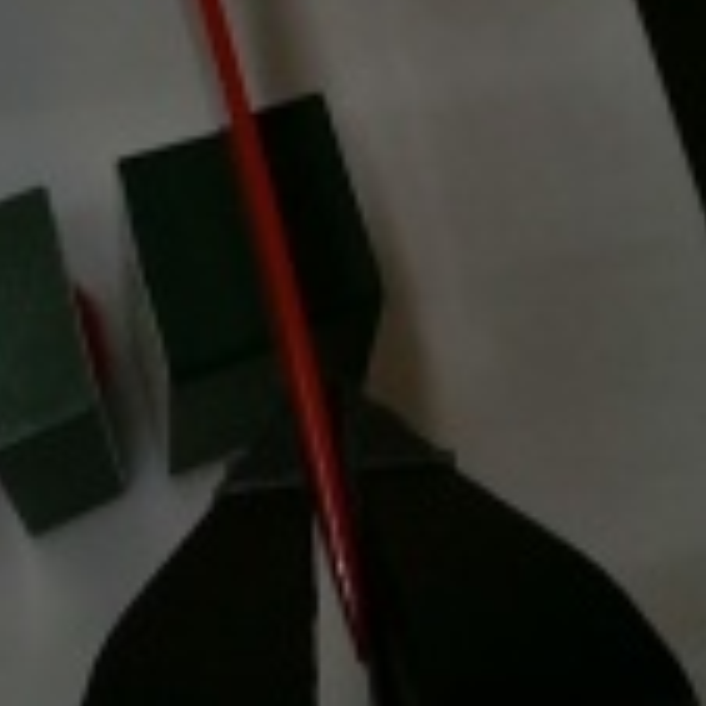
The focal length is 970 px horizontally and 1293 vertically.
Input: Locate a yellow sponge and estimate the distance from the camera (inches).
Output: not visible
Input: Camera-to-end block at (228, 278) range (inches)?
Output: 6.2
